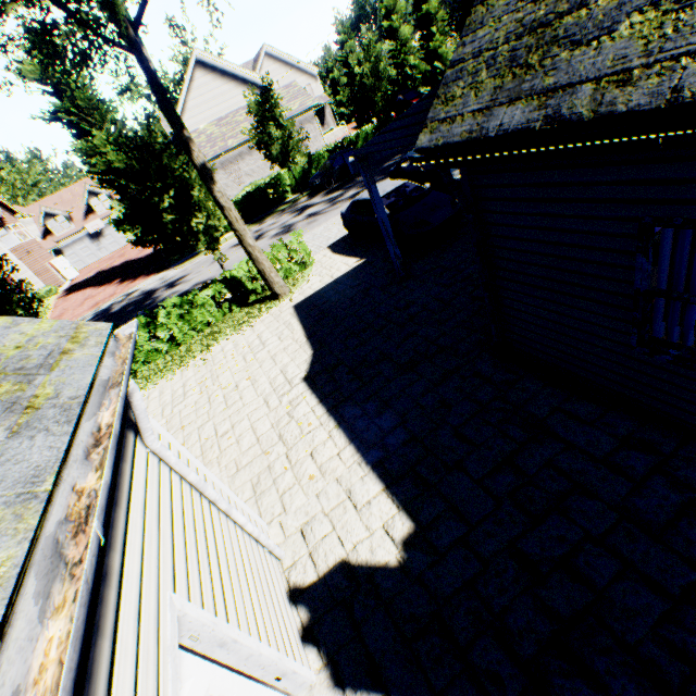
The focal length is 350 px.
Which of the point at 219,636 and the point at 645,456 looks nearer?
the point at 219,636

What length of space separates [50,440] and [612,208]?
4714 mm

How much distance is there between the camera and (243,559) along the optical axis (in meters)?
3.81

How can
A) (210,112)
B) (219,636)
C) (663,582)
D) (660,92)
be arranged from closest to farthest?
(660,92)
(219,636)
(663,582)
(210,112)

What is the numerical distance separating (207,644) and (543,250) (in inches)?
199

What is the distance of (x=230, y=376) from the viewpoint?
365 inches

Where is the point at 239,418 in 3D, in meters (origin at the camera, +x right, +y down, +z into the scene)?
(-2.38, 1.54, 7.65)

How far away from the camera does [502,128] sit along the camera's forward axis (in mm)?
3447

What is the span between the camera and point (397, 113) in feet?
119

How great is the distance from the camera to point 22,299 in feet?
45.1

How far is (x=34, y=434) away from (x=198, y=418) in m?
6.62

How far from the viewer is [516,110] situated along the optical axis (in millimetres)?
3365

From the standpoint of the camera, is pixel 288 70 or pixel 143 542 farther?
pixel 288 70

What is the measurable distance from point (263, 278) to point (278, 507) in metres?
8.18

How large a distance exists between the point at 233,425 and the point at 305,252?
7.87 meters

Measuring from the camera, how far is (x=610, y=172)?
3061mm

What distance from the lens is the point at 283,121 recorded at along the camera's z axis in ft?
74.5

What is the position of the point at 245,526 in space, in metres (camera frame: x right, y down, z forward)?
(-1.25, 2.17, 4.23)

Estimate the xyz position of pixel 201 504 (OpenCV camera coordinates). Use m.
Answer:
(-1.57, 1.68, 3.74)

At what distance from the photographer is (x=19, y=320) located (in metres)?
3.48

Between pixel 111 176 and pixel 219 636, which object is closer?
pixel 219 636

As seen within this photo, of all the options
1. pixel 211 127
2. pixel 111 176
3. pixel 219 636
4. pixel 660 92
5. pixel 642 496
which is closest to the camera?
pixel 660 92

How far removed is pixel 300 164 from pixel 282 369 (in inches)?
821
